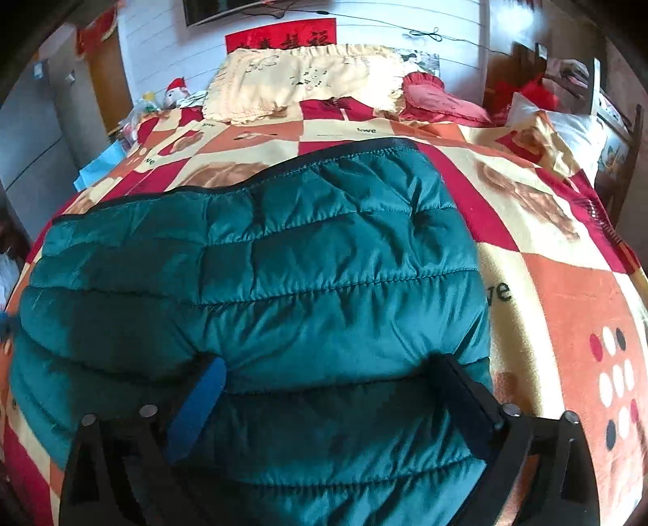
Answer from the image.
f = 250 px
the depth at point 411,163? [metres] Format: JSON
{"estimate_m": 0.14}
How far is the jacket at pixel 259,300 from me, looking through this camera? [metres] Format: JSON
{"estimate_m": 0.10}
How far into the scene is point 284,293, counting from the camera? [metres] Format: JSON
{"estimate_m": 0.10}
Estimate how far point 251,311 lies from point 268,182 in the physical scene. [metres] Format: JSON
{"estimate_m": 0.09}
